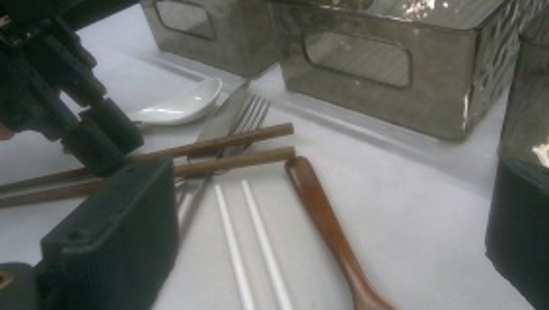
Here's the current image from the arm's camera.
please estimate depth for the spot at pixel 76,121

25.8 cm.

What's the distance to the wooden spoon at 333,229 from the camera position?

21.7 cm.

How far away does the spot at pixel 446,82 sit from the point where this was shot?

23.3 cm.

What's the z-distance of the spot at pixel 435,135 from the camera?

26.2 cm.

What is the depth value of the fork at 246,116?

32.4 cm.

